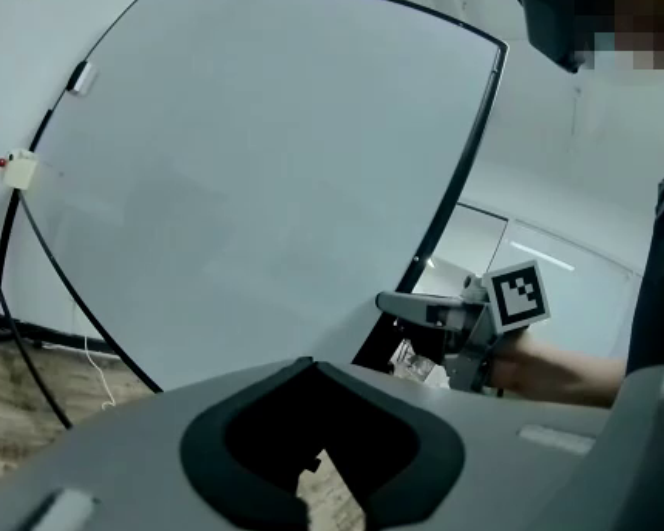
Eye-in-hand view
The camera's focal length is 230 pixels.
depth from camera for the spot at pixel <167, 385>
Options: 86.3cm | 41.9cm
41.9cm

Of the spot at pixel <477, 114> and the spot at pixel <462, 209>, which has the smaller depth?
Options: the spot at pixel <462, 209> | the spot at pixel <477, 114>
the spot at pixel <477, 114>

Which one is closer up, the spot at pixel <346, 202> or the spot at pixel <491, 182>?
Options: the spot at pixel <346, 202> | the spot at pixel <491, 182>
the spot at pixel <346, 202>

Give an estimate of the distance between the spot at pixel <167, 385> and the spot at pixel <462, 209>.
Options: 555.4cm | 285.6cm
285.6cm

Depth estimate for the spot at pixel <445, 181>, please.
Options: 17.4cm | 8.0cm | 3.6cm | 38.2cm
38.2cm

Next, the distance between the spot at pixel <346, 202> and the spot at pixel <477, 114>.
Options: 33.1cm | 58.5cm
33.1cm

The spot at pixel <338, 303> and the spot at pixel <491, 182>: distance?
Options: 267.0cm | 443.3cm
267.0cm

Guess how far the spot at pixel <338, 303> is from the lens.
Options: 25.5cm | 39.1cm
39.1cm

